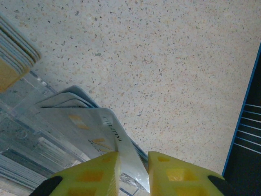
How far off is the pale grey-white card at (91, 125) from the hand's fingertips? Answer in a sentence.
Right now, the pale grey-white card at (91, 125) is 3.1 centimetres from the gripper tips.
